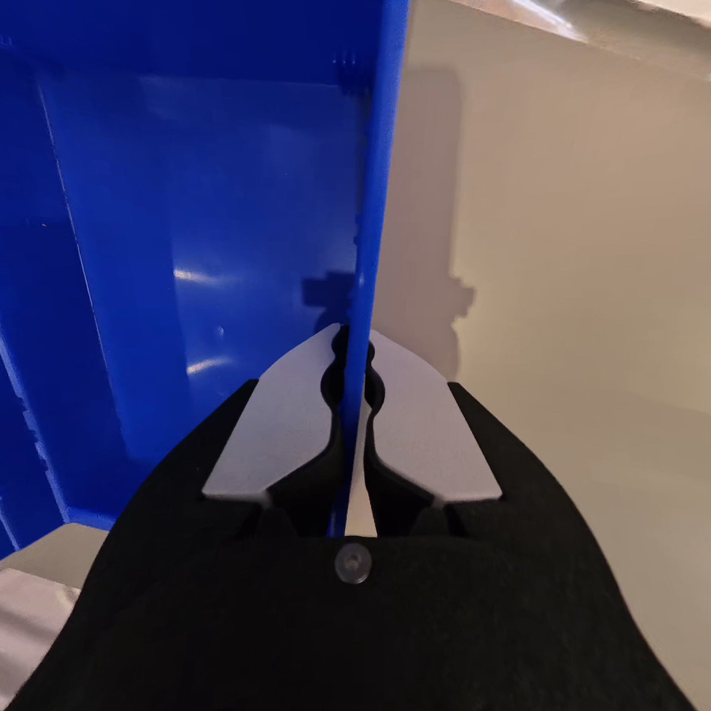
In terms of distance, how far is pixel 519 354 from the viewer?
0.569ft

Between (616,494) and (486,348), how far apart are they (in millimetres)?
136

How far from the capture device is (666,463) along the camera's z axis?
0.183m

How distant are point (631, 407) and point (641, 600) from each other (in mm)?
173

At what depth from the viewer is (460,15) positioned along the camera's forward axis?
0.126m

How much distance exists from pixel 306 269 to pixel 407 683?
163 mm

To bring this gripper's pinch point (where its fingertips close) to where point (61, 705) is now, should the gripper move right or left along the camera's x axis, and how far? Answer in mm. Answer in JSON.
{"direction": "left", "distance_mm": 35}

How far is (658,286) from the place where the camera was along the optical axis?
15.0cm

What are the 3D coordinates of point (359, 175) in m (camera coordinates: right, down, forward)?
(0.002, -0.089, 0.147)

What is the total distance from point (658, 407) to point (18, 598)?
0.669 m

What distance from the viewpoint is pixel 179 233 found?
0.565ft

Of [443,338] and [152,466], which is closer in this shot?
[443,338]

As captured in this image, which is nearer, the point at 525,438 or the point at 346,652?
the point at 346,652

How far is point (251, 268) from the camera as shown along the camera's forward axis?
6.82 inches

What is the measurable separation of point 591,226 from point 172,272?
9.03 inches

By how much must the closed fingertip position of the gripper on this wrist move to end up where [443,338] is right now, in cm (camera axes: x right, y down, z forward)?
(5.3, 0.0, 3.4)

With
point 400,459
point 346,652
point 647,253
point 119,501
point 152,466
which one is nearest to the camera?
point 346,652

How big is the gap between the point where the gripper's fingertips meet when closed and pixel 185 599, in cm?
11.2

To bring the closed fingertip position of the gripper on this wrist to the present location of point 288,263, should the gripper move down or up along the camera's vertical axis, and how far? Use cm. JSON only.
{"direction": "up", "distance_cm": 4.2}

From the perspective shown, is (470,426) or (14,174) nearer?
(470,426)

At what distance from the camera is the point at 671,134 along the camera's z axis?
0.423 ft

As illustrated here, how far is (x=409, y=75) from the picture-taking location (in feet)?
0.444

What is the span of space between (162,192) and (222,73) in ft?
0.217

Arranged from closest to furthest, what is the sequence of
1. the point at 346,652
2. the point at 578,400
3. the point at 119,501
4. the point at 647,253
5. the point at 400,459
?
the point at 346,652 < the point at 400,459 < the point at 647,253 < the point at 578,400 < the point at 119,501

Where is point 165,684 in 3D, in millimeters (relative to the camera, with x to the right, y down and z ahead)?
(-24, 41, 37)

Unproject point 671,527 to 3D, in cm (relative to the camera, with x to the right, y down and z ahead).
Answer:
(21.0, 11.4, 19.8)

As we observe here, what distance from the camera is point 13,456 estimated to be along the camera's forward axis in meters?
0.172
